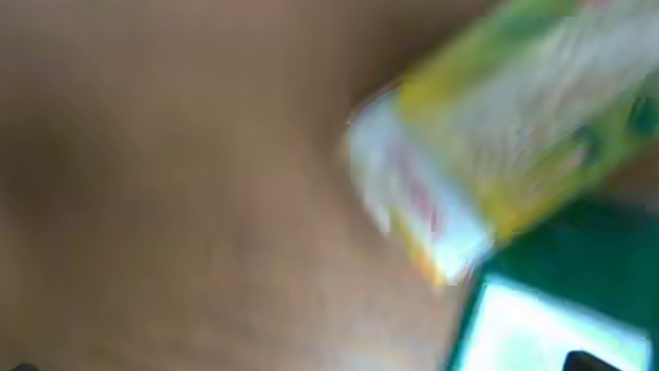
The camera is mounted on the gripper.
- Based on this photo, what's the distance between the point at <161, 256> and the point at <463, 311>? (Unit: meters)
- 0.122 meters
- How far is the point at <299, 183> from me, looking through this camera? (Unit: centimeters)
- 21.3 centimeters
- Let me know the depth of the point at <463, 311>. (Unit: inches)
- 7.6 inches
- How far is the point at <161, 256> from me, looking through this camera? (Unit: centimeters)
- 22.3 centimeters
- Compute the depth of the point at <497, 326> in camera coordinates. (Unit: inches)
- 7.5 inches
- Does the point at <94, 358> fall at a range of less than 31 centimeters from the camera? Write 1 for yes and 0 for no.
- 1
